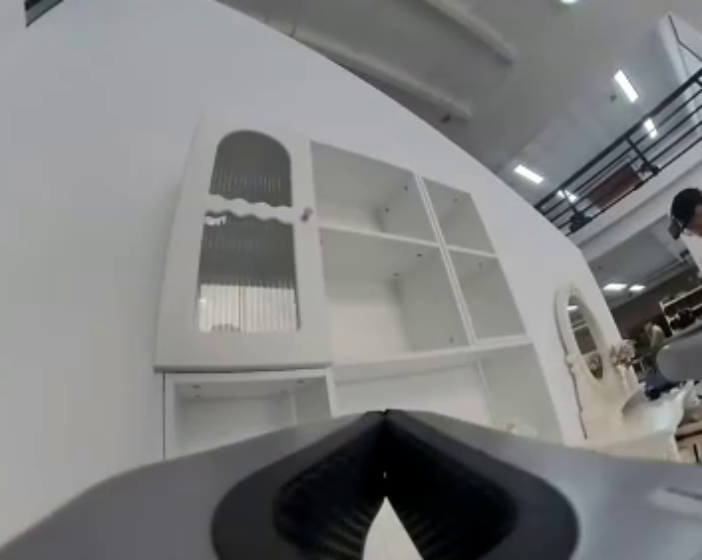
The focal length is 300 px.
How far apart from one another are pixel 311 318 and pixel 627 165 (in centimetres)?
531.5

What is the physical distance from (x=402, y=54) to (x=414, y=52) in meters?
0.212

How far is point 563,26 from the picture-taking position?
330.7 centimetres

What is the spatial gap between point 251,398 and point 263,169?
0.534 meters

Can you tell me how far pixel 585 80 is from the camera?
3.885 meters

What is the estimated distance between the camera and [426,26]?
12.719 feet

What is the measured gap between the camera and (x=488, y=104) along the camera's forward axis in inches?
195.24

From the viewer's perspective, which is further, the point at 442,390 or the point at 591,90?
the point at 591,90

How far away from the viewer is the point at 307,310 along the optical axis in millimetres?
557

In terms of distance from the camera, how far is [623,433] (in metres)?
0.937

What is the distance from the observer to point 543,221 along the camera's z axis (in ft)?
6.999

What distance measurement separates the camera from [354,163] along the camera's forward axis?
0.920 meters

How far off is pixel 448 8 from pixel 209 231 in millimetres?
5441

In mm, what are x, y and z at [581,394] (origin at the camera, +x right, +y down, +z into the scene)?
(1150, 599, 1212)

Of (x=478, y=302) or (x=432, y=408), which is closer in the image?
(x=432, y=408)

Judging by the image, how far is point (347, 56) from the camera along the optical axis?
4.255 m

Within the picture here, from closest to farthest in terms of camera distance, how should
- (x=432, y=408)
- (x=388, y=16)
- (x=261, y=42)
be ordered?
(x=432, y=408), (x=261, y=42), (x=388, y=16)

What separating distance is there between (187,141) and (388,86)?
200.16 inches

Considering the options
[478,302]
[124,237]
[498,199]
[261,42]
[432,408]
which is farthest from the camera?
[498,199]

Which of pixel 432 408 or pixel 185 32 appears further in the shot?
pixel 185 32

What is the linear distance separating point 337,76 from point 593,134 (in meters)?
5.892

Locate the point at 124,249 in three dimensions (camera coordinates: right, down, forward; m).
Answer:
(-0.561, -0.071, 0.659)

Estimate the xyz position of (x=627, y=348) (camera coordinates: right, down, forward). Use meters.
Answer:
(1.707, 0.453, 1.401)
